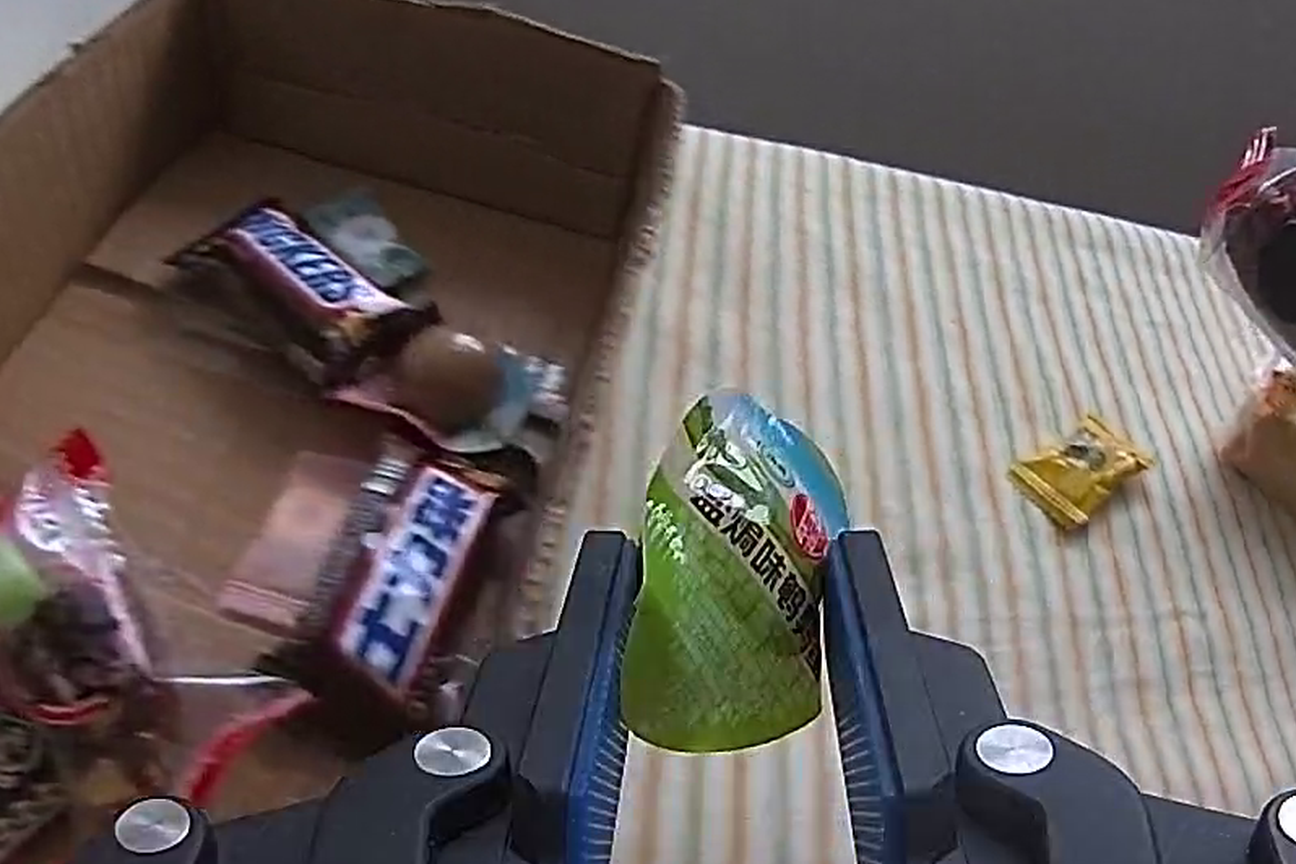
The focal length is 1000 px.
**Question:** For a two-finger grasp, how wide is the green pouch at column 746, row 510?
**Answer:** Approx. 0.020m.

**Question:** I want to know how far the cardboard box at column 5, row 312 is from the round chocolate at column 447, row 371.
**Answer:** Approx. 0.125m.

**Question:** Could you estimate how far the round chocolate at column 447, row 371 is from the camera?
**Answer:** Approx. 0.229m.

